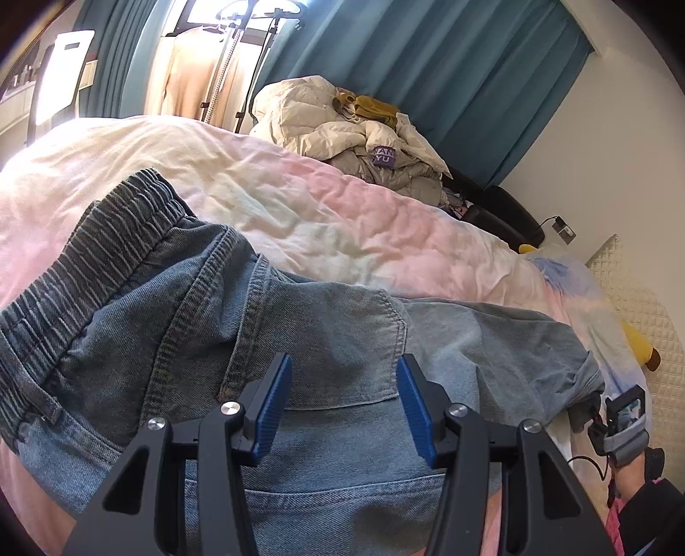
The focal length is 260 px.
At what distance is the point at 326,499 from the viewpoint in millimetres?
109

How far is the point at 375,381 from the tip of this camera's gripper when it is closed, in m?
0.09

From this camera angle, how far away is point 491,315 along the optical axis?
384mm

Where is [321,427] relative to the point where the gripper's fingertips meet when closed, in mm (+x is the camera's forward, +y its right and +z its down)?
(29, -14, 56)

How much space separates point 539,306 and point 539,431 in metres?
0.72

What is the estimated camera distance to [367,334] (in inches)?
9.18

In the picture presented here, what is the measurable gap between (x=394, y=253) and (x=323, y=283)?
0.19 meters

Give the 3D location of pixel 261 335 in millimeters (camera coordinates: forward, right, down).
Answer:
(153, -49, 26)

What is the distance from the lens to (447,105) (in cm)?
112.4

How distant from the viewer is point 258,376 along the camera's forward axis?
14.4 cm

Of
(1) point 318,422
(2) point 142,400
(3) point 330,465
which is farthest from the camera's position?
(1) point 318,422

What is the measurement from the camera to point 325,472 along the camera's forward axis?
0.430 feet

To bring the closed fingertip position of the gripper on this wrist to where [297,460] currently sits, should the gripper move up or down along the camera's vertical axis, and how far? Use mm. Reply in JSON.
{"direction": "down", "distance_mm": 65}

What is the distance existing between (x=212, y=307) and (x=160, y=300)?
0.106 feet

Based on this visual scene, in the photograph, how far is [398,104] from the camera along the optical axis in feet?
3.65

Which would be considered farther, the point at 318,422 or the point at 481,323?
the point at 481,323

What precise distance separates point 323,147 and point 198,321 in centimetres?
84.2

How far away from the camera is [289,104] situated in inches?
29.05

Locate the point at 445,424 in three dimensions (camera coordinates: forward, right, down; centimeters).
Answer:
(7.2, 3.3, 4.3)

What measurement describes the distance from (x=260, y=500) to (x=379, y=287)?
10.62 inches

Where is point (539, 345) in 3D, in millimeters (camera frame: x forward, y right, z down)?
(416, 401, 110)

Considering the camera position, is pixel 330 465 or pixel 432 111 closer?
pixel 330 465

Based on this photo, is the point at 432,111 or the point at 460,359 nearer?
the point at 460,359

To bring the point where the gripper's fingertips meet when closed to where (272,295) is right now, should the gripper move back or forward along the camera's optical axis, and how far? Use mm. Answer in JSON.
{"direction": "forward", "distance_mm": 33}

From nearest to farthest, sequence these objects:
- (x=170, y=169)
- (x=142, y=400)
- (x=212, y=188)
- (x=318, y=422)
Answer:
(x=142, y=400) < (x=318, y=422) < (x=170, y=169) < (x=212, y=188)

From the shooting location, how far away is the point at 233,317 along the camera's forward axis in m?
0.15

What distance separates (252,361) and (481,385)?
19.6 cm
